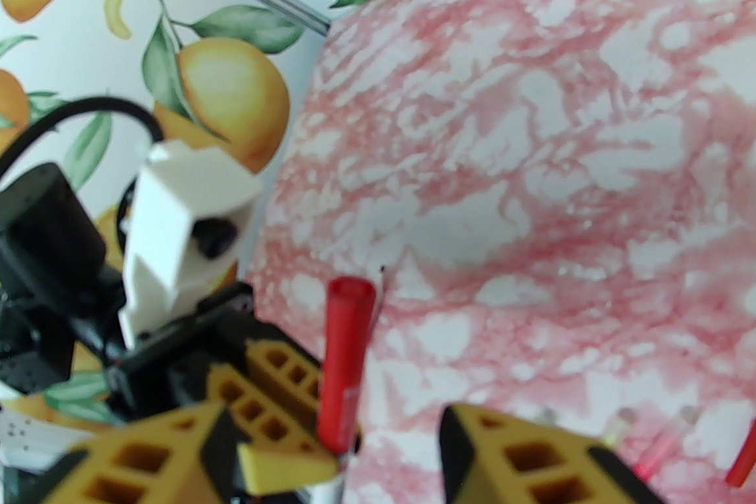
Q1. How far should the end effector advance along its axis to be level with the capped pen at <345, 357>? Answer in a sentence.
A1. Only counting the approach direction, the capped pen at <345, 357> is forward of the fingertip plane by 1.5 in.

